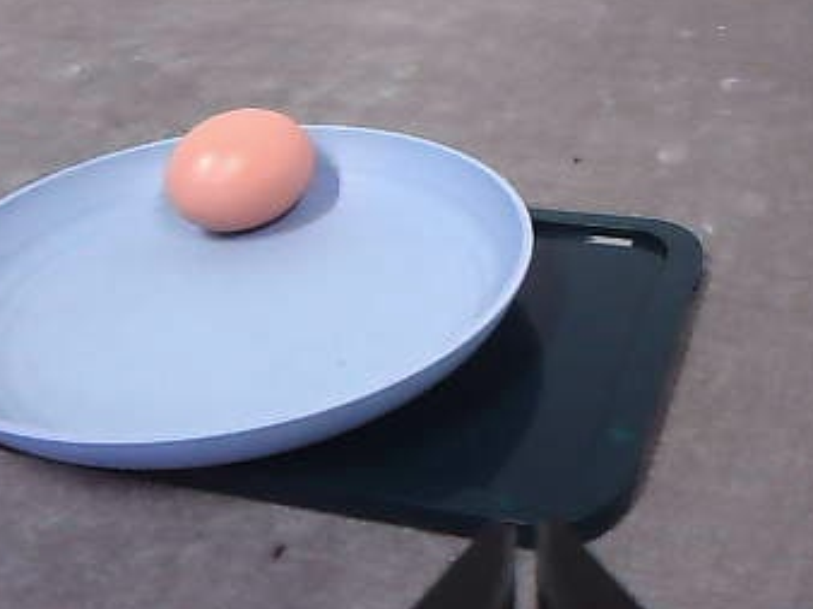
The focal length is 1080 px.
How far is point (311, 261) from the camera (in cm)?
39.1
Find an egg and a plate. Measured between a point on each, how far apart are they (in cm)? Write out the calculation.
Egg: at (241, 167), depth ≈ 39.2 cm
Plate: at (97, 330), depth ≈ 35.8 cm
Difference in the image plane ≈ 6.9 cm
Depth difference = 39.2 - 35.8 = 3.4 cm
Total distance = √(difference in the image plane² + depth difference²) = √(6.9² + 3.4²) = 7.7 cm
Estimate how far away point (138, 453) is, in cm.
27.8
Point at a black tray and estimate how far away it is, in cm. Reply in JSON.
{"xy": [535, 436], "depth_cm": 31.2}
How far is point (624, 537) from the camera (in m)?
0.28
